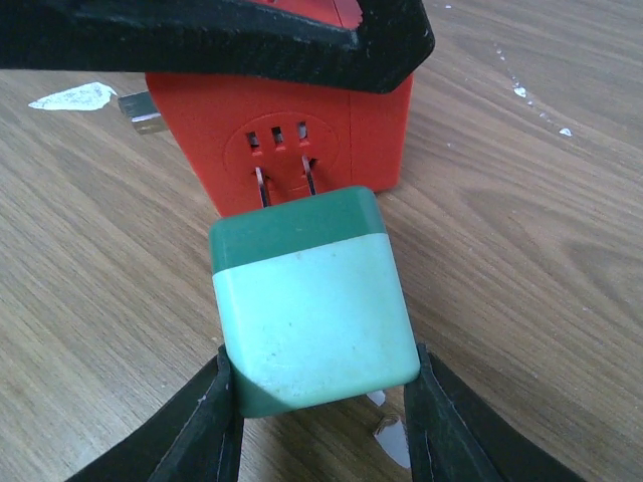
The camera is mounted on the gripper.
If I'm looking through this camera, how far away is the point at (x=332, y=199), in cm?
8.8 cm or so.

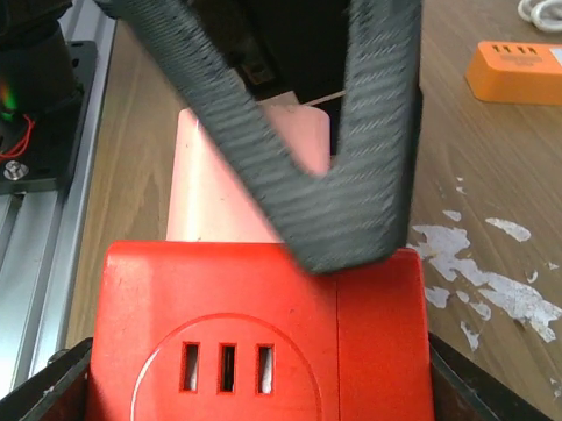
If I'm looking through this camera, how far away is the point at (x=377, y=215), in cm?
6.9 cm or so.

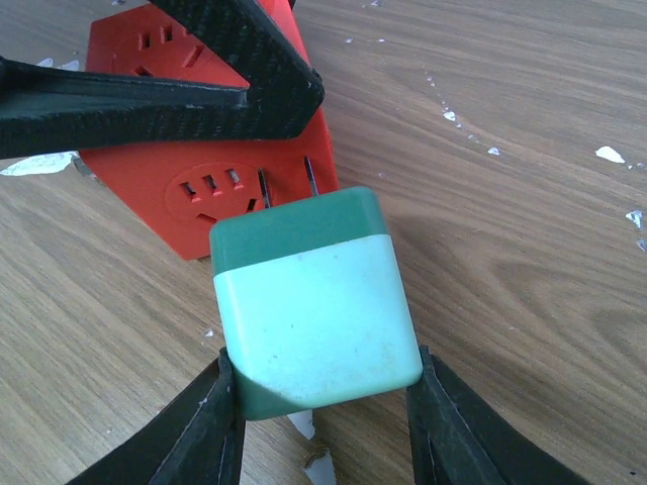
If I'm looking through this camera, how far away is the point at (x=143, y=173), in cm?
9.8 cm or so.

